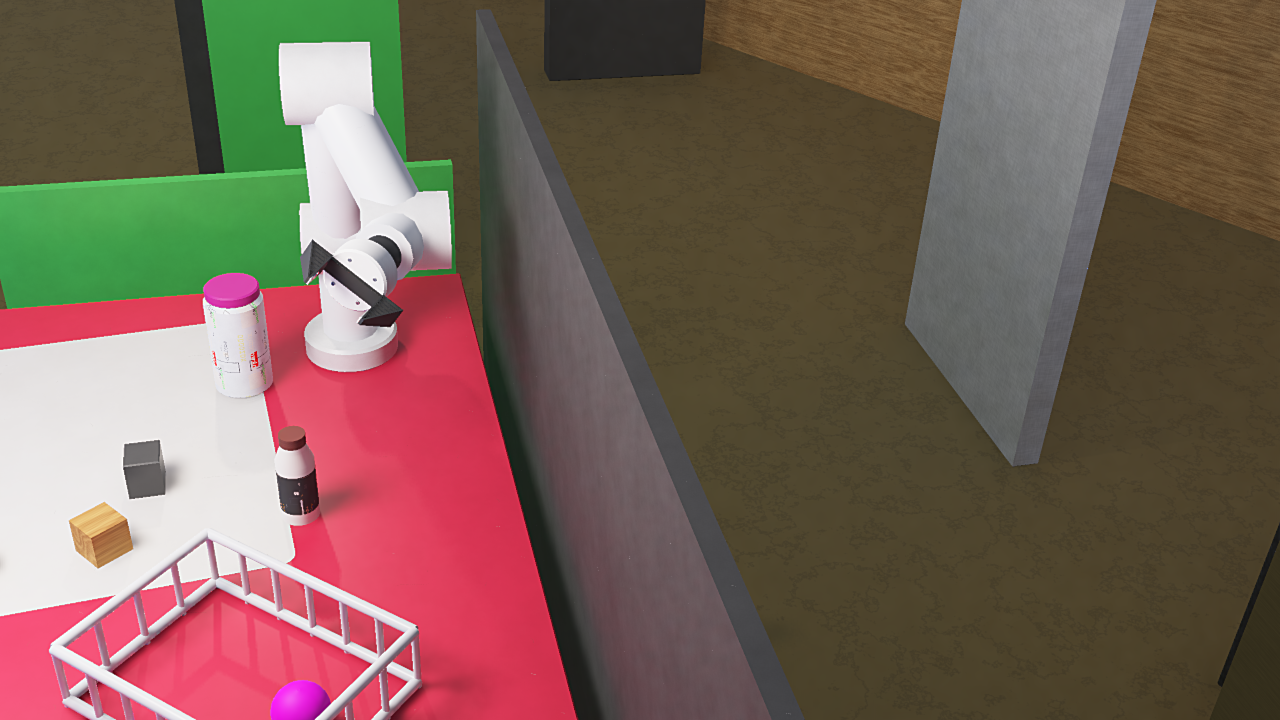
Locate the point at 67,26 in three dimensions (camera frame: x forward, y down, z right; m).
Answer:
(5.168, -1.259, -2.161)

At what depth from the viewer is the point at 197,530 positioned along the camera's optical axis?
5.122 ft

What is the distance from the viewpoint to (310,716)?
128.5cm

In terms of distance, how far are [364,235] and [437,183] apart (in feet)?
1.952

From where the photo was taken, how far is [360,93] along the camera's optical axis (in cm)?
158.1

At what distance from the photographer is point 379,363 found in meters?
1.852

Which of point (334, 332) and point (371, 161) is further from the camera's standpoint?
point (334, 332)

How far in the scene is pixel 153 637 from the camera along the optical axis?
1412 mm

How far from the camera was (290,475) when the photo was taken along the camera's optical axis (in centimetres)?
153.6

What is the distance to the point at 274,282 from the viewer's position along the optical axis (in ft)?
7.155

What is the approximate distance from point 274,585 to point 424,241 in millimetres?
433

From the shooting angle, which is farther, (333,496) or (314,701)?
(333,496)

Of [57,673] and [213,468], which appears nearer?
[57,673]

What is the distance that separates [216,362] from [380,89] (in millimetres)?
1363

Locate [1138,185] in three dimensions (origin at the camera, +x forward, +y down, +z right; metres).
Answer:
(4.366, -0.556, 1.589)

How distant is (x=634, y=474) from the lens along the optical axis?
45.37 inches

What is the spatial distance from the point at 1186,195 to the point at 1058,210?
1693 mm

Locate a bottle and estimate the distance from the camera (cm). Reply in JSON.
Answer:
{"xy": [296, 477], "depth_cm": 153.9}

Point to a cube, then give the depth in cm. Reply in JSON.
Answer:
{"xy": [101, 534], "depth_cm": 148.6}
